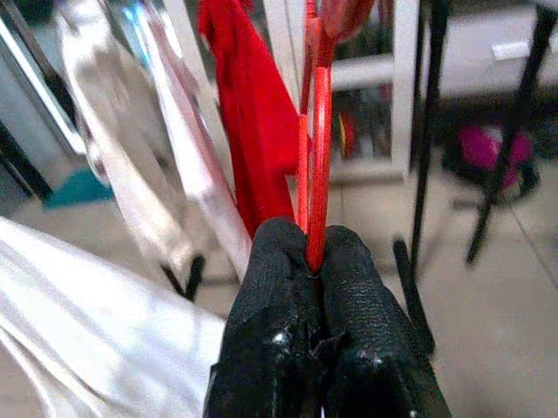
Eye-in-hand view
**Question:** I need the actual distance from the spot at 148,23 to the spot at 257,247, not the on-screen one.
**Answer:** Approximately 0.525 m.

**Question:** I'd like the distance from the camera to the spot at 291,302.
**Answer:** Approximately 0.062 m.

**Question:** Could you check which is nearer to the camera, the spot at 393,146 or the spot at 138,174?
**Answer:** The spot at 138,174.

